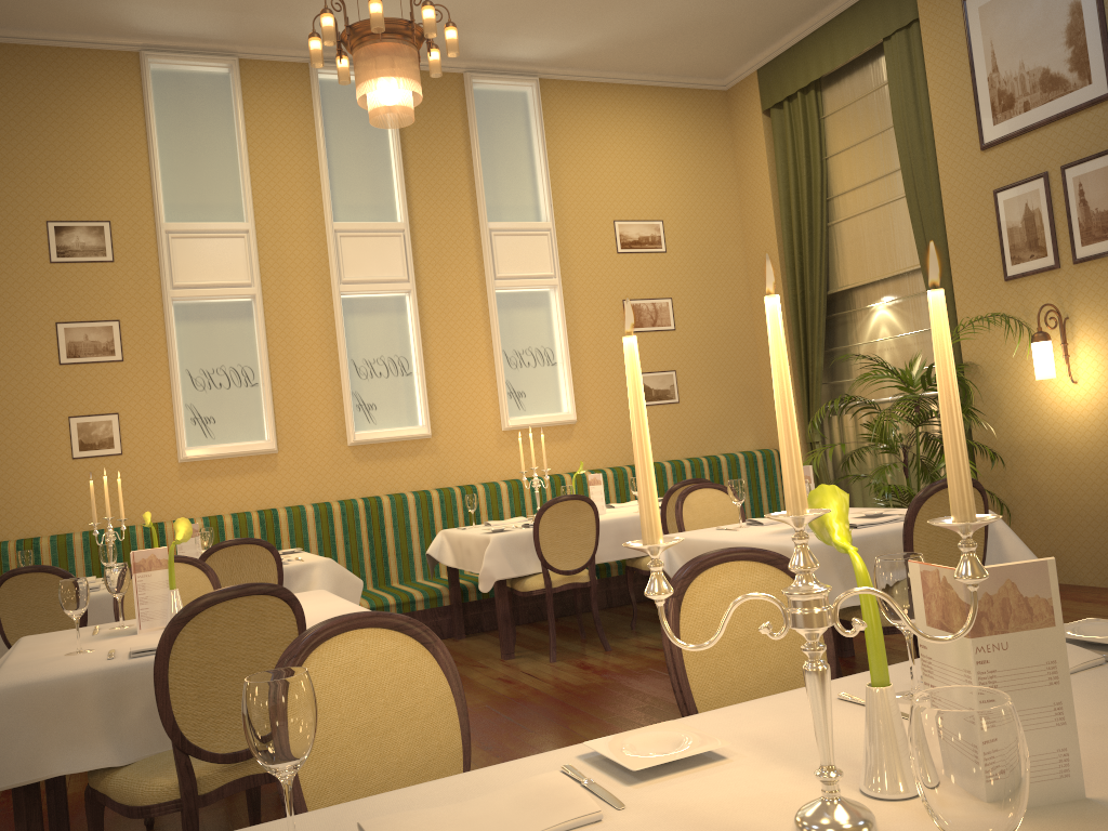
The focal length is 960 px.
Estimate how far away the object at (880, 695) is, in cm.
122.6
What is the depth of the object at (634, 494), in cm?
632.4
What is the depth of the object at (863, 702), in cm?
150.2
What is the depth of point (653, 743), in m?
1.375
